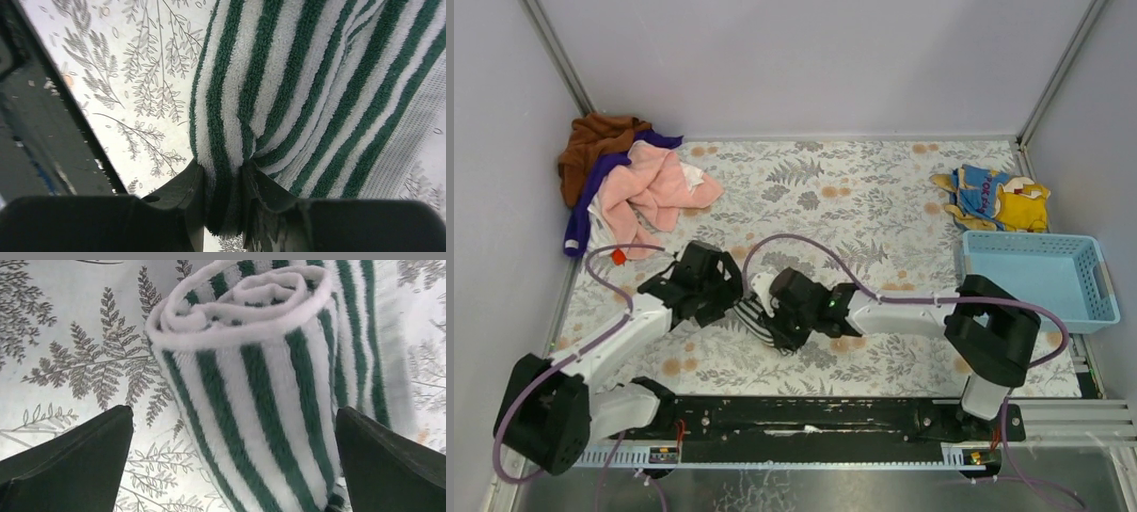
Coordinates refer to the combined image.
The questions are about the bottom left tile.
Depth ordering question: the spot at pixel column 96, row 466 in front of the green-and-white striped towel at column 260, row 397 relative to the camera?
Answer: yes
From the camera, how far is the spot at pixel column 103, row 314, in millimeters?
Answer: ~167 millimeters
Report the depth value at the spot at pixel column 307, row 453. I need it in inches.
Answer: ~6.5 inches
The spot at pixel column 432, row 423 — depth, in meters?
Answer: ~0.329 meters
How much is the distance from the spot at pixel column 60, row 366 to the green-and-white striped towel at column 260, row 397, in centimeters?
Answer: ~9.1 centimeters
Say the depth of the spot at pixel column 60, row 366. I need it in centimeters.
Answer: ~17.0 centimeters
